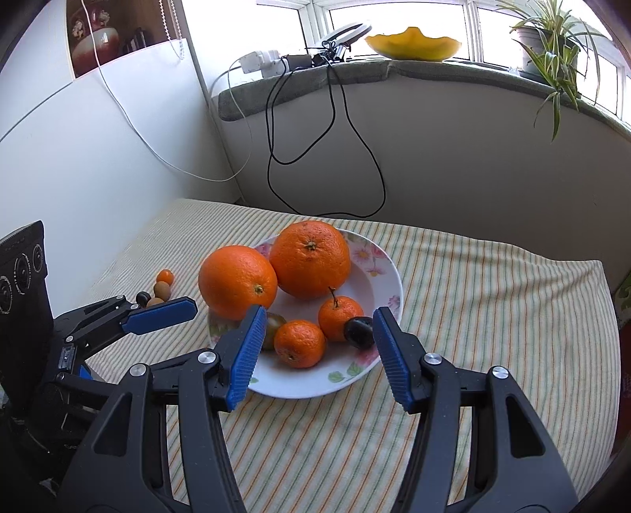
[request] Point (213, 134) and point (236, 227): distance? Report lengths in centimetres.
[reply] about 38.0 cm
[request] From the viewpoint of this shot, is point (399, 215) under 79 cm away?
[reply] yes
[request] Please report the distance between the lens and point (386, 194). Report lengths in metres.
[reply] about 0.483 m
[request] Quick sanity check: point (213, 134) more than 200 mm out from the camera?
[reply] yes
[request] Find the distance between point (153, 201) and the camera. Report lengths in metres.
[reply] about 0.462 m
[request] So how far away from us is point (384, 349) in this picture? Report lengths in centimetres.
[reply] about 9.4 cm
